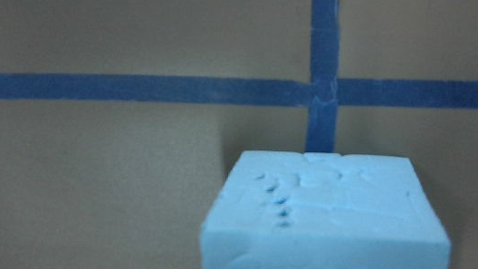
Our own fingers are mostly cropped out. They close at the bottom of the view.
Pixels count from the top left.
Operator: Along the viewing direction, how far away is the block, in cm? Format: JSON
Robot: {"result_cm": 10}
